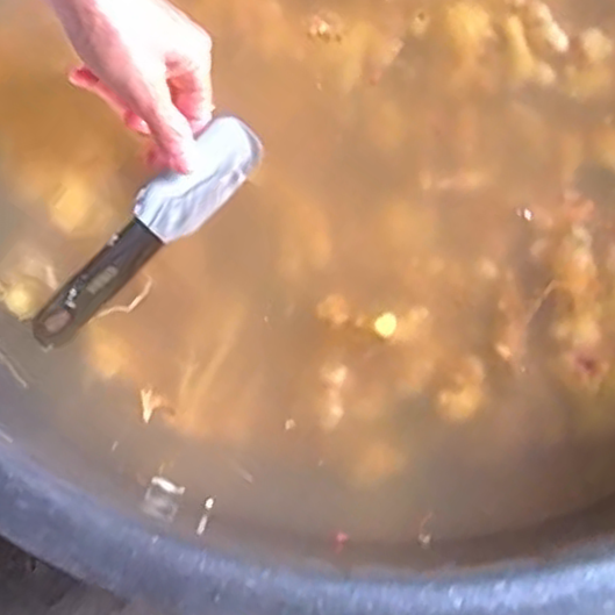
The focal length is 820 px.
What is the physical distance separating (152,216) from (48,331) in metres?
0.09

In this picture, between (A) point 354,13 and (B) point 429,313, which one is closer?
(B) point 429,313

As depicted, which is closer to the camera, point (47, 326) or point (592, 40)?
point (47, 326)

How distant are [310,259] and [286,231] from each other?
2.4cm

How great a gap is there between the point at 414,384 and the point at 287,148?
0.578 ft

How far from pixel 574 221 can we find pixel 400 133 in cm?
12.1

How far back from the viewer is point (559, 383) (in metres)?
0.47

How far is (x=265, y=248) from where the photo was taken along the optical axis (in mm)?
506

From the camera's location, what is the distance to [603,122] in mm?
484

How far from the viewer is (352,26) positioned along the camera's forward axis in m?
0.53

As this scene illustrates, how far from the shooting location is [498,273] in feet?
1.58

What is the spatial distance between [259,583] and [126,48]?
0.26m

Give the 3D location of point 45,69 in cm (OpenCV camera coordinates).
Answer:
(-17.1, -15.6, 53.9)

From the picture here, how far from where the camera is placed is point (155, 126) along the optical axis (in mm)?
436

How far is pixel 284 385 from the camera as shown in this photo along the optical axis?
1.547 ft

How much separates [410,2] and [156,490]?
0.34 meters

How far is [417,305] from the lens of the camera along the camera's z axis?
0.48 meters

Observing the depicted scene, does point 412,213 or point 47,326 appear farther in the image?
point 412,213

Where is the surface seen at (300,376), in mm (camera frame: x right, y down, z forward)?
(-4, 39, 468)

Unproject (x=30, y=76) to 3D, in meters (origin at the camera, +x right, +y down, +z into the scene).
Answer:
(-0.180, -0.151, 0.537)

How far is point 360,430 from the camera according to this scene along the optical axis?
466mm
